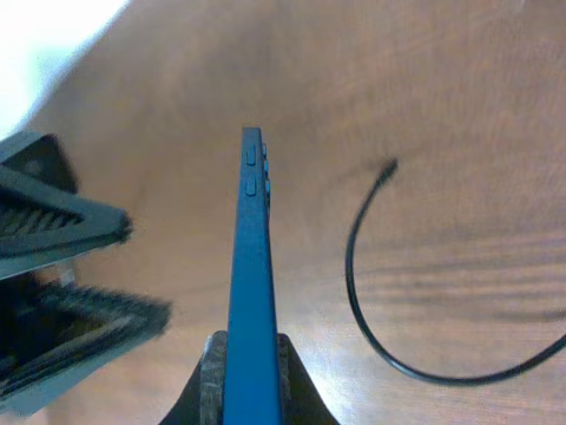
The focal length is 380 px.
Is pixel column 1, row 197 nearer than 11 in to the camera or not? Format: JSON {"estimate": true}
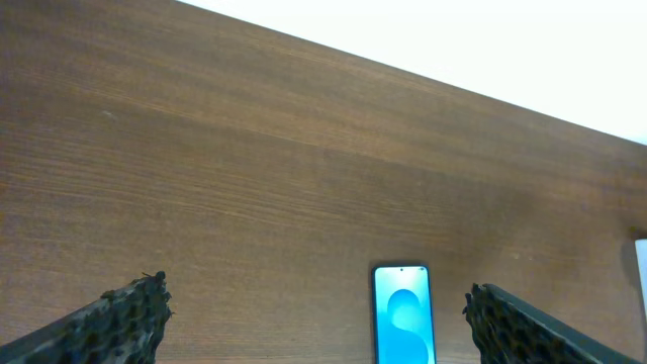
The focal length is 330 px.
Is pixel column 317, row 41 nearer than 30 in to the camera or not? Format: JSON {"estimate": true}
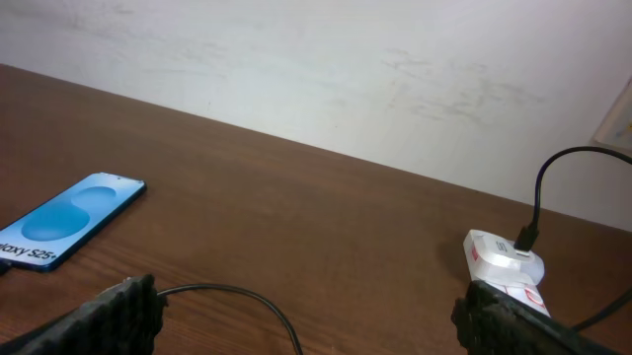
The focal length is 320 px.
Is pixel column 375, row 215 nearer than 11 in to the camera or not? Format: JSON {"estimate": false}
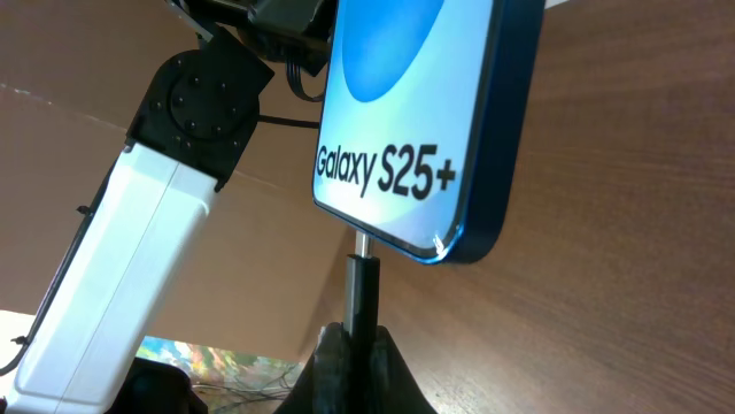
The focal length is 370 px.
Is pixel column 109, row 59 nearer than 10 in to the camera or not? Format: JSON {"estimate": false}
